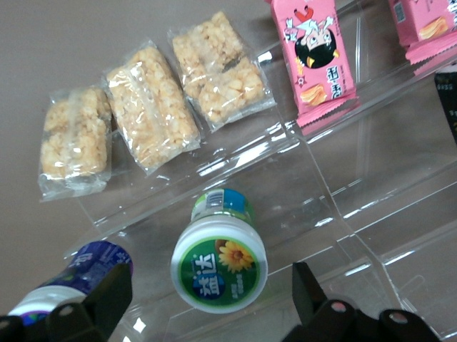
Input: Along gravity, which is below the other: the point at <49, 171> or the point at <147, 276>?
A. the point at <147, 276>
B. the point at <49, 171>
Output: A. the point at <147, 276>
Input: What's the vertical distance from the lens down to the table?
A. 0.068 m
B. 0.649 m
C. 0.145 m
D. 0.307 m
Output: D. 0.307 m
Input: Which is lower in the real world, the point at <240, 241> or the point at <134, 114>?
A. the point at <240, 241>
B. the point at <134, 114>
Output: B. the point at <134, 114>
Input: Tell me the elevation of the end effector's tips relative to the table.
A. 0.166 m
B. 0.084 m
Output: A. 0.166 m
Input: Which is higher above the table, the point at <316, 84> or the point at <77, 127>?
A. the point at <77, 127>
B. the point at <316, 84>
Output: B. the point at <316, 84>
